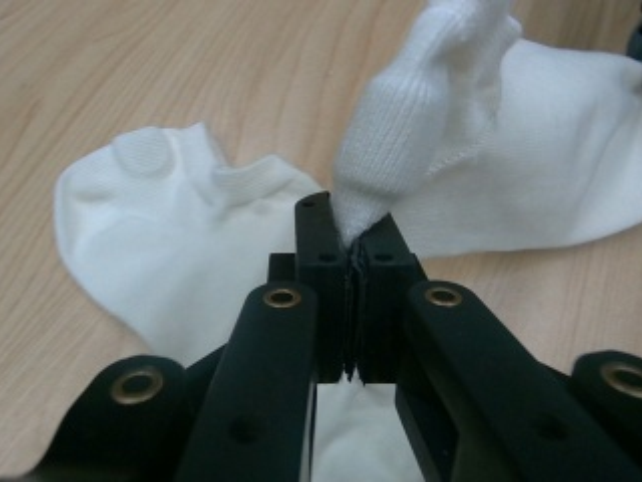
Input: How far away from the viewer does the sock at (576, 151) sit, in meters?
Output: approximately 0.146 meters
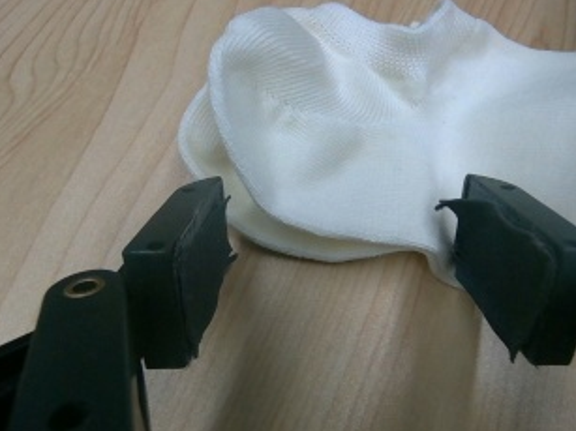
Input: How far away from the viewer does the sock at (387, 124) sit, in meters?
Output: approximately 0.106 meters
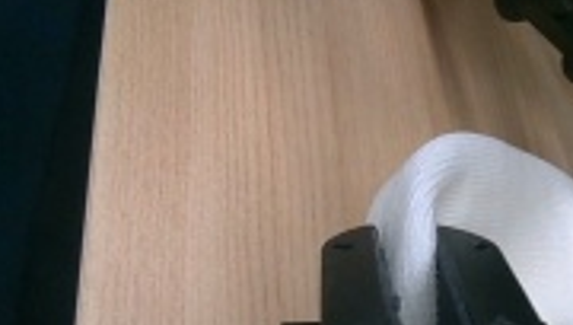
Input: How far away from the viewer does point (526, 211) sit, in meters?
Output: approximately 0.132 meters
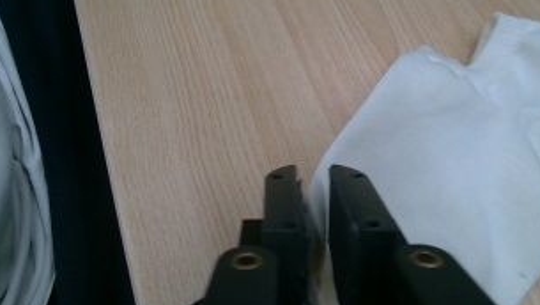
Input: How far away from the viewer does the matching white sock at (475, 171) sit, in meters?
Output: approximately 0.124 meters
